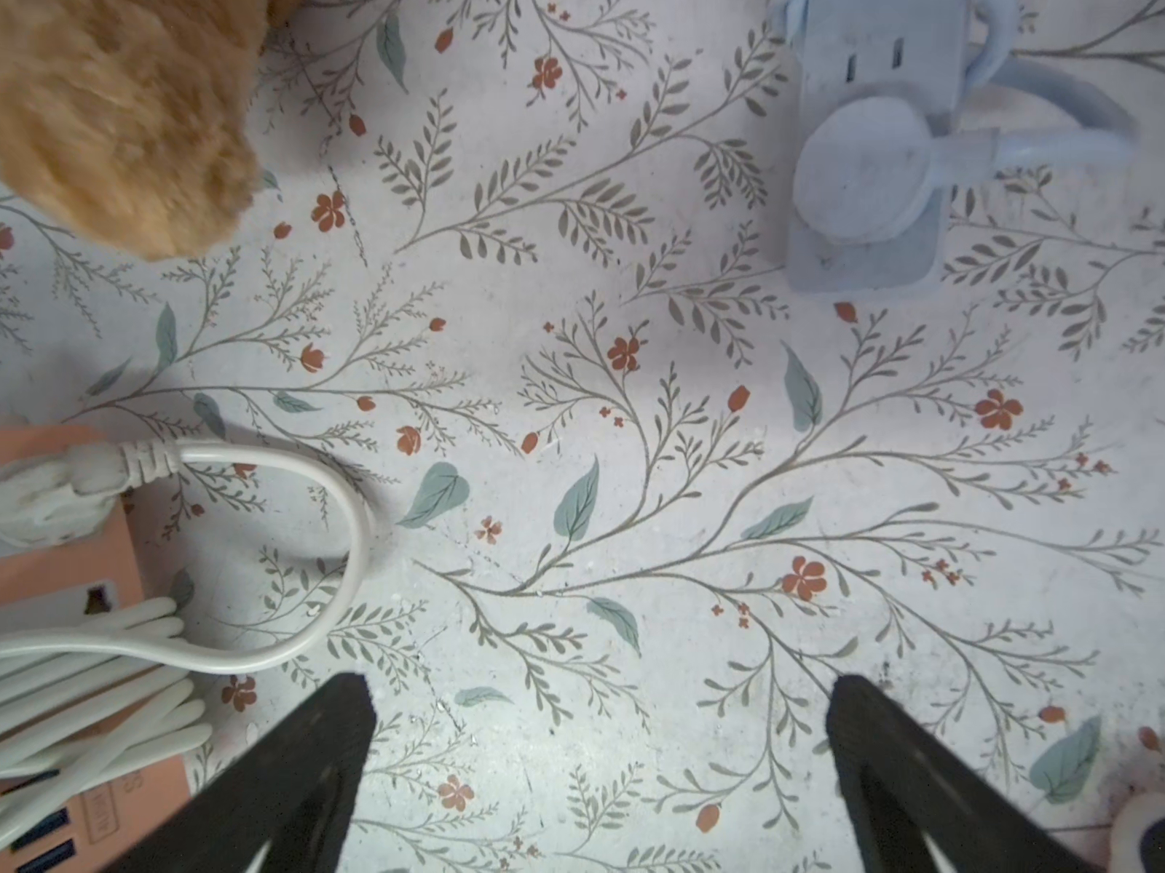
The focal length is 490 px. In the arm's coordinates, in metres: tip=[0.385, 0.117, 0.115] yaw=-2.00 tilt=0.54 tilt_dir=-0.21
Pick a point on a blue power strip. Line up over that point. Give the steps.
Blue power strip: pixel (869, 150)
Where the gripper would land: (636, 579)
Offset right in the image ≈ 0.068 m
Offset up in the image ≈ 0.125 m
Image right, in the arm's axes = (cos(yaw), sin(yaw)) = (cos(-2.00), sin(-2.00)) = (-0.416, -0.909)
Image up, in the arm's axes = (-sin(yaw), cos(yaw)) = (0.909, -0.416)
Move = offset right × image right + offset up × image up = 0.068 × (-0.416, -0.909) + 0.125 × (0.909, -0.416) = (0.085, -0.114) m
Goal = tip + move = (0.385, 0.117) + (0.085, -0.114) = (0.470, 0.003) m
Length of the move = √(0.085² + (-0.114)²) = 0.142 m
Already lined up (within 0.02 m)? 0.142 ≥ 0.02, so no
